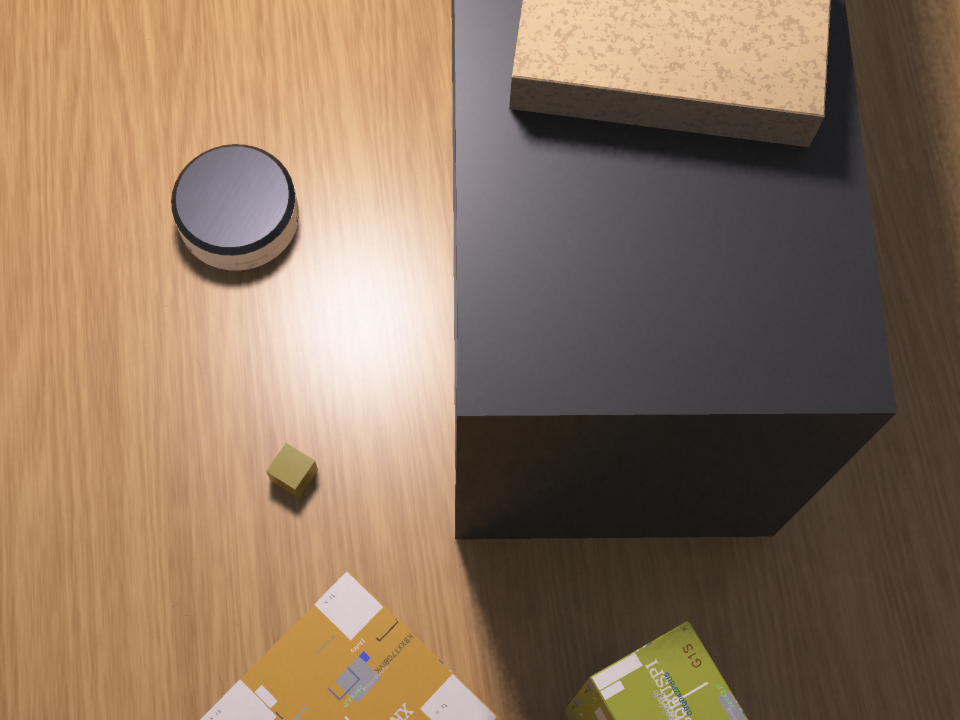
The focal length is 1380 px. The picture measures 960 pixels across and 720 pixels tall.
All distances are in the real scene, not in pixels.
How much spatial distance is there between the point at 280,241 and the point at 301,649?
280 mm

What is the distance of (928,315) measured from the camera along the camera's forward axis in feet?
3.164

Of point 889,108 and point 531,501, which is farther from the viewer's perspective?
point 889,108

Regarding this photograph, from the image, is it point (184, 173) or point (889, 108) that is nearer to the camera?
point (184, 173)

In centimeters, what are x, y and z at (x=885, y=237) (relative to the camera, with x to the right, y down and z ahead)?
(28.9, -8.7, 98.4)

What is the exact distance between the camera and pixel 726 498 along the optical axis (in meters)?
0.810

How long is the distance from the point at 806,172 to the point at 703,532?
0.284 m

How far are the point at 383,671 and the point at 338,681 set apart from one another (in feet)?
0.092

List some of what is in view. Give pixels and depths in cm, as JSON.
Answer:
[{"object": "can", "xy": [235, 207], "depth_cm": 94.3}]

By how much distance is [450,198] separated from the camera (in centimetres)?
98.8

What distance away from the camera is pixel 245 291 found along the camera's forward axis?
960 millimetres

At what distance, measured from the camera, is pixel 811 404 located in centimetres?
65.8

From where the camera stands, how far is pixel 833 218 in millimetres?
692

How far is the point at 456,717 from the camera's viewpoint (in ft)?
2.748

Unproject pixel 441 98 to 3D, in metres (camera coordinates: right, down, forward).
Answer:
(-0.028, -0.193, 1.015)

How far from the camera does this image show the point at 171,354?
37.12 inches

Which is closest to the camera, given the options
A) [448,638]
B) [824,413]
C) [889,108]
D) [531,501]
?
[824,413]

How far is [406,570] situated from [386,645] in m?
0.060
